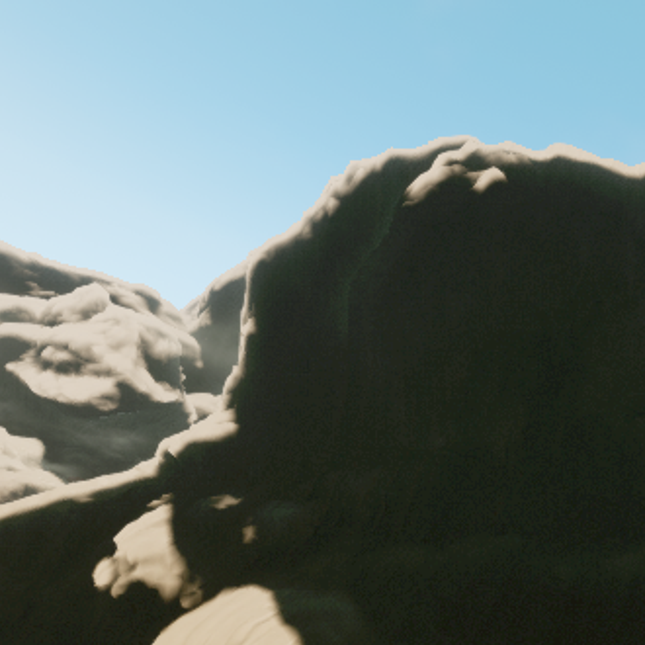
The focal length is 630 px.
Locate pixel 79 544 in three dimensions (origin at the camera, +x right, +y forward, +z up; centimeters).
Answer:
(-1127, 3225, -1062)

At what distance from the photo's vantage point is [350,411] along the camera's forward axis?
34.6m

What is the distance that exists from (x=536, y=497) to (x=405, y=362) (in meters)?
9.47

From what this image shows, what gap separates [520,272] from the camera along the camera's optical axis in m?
29.5

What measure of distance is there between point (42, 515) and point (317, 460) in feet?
43.1

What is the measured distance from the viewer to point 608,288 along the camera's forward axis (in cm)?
3034

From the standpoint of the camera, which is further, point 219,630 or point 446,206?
point 446,206

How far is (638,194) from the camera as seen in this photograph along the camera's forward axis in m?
31.7

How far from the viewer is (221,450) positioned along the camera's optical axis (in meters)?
33.4

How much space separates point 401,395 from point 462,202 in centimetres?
1073

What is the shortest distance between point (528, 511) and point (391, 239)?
15161 millimetres

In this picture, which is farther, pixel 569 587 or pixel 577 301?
pixel 577 301

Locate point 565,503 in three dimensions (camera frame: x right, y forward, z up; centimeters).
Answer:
(1239, 2994, -911)

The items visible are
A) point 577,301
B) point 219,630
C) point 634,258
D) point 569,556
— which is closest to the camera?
point 219,630

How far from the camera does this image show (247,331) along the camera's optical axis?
1411 inches

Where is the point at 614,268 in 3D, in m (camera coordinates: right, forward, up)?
(15.55, 31.03, 2.88)

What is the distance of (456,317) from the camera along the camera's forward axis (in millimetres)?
30890

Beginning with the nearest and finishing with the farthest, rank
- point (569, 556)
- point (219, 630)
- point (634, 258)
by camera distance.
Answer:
point (219, 630), point (569, 556), point (634, 258)

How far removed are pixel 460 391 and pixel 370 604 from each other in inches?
433

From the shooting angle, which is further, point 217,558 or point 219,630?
point 217,558

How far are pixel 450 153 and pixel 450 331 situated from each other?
9.38 m

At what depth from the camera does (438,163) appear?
105 ft

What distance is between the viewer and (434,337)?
31479 mm
